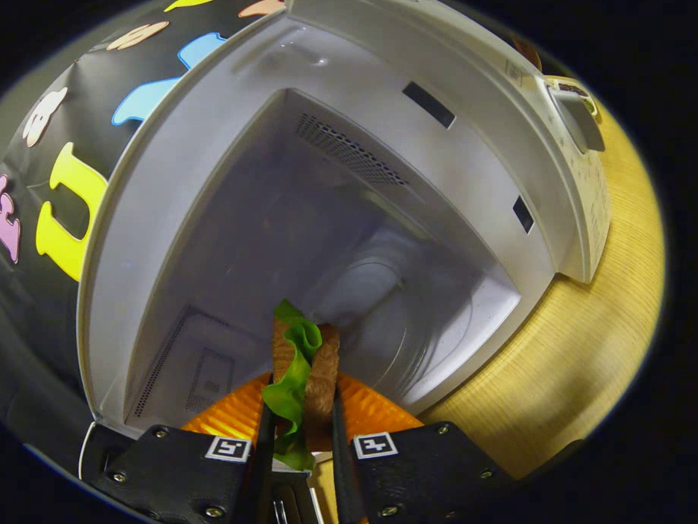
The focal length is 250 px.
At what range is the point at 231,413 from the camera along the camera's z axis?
0.07m

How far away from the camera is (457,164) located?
0.08 m

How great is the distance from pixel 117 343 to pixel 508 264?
0.653 ft

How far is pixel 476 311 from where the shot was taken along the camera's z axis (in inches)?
5.89

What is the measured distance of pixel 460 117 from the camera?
6.8cm

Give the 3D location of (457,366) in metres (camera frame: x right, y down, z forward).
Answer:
(0.075, 0.075, 0.136)

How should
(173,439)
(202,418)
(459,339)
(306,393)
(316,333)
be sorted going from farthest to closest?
(459,339) > (316,333) > (306,393) > (202,418) > (173,439)

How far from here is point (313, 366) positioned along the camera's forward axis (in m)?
0.10

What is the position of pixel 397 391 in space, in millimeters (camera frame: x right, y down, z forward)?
(41, 107, 156)

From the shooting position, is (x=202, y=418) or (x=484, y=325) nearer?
(x=202, y=418)

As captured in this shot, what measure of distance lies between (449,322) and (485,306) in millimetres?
31

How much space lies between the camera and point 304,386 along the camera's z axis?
98mm

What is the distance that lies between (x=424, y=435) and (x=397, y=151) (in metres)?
0.11

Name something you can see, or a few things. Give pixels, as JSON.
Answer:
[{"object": "microwave", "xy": [389, 218]}]

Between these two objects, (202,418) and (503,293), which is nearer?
(202,418)

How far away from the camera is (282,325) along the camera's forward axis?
124mm

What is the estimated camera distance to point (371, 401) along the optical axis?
0.314ft

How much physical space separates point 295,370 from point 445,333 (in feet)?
0.37
